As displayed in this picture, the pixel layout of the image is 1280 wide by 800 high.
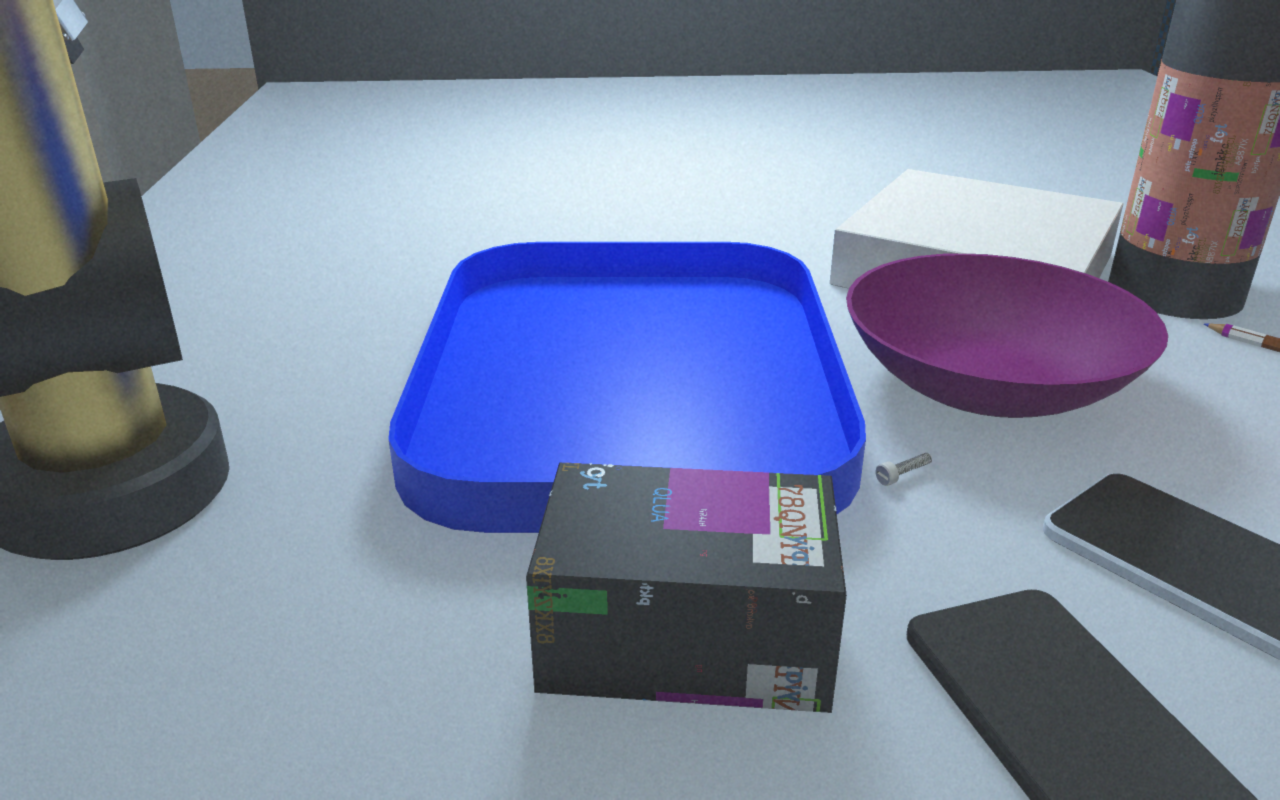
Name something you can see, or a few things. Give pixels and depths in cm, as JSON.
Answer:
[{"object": "bolt", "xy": [893, 471], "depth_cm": 51.4}, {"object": "bowl", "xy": [1004, 332], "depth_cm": 65.1}]

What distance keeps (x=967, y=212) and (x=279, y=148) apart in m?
0.678

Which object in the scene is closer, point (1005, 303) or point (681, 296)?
point (1005, 303)

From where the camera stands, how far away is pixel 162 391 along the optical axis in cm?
53.4

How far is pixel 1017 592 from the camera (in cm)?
43.6

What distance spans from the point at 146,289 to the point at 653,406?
0.873ft

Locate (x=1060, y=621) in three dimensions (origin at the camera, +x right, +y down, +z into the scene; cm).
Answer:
(17.2, 9.0, 42.1)

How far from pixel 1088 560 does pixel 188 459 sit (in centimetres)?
41.8

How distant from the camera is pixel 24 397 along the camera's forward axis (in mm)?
450

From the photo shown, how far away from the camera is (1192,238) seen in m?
0.665

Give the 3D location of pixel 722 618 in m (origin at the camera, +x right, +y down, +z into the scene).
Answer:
(0.030, 0.078, 0.370)

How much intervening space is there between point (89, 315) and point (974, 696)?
38.7cm

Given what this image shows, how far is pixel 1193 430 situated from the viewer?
0.565 m

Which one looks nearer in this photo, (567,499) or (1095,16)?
(567,499)

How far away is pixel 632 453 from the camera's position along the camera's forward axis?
54.0 centimetres

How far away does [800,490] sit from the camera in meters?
0.414

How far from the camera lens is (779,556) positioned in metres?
0.377

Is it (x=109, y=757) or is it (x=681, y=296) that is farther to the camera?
(x=681, y=296)
